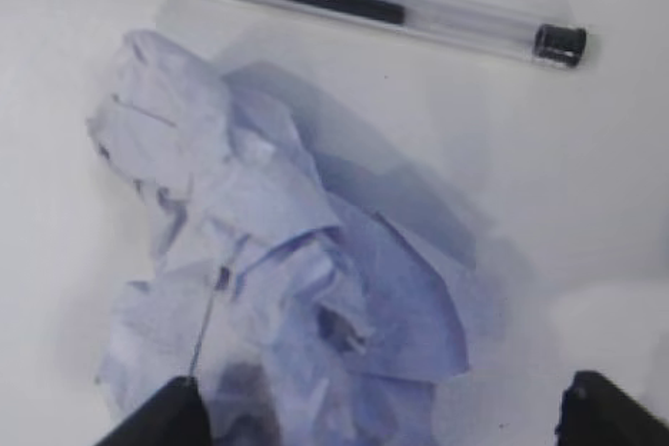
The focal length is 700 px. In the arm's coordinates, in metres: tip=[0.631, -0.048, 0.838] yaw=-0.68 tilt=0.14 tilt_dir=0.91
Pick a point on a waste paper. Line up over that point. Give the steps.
Waste paper: at (293, 359)
Going straight down, the gripper lands at: (380, 374)
Gap right in the picture ~ -0.013 m
Gap up in the picture ~ 0.015 m
Picture right, in the arm's axes = (cos(yaw), sin(yaw)) = (cos(-0.68), sin(-0.68)) = (0.778, -0.629)
Picture up, in the arm's axes = (-sin(yaw), cos(yaw)) = (0.629, 0.778)
Move = gap right * picture right + gap up * picture up = -0.013 * (0.778, -0.629) + 0.015 * (0.629, 0.778) = (-0.001, 0.020) m
New position = tip + move = (0.631, -0.048) + (-0.001, 0.020) = (0.630, -0.028) m
Length of the move = sqrt((-0.001)**2 + 0.020**2) = 0.02002 m
Lined up to begin with (within 0.02 m)? 0.02002 >= 0.02, so no
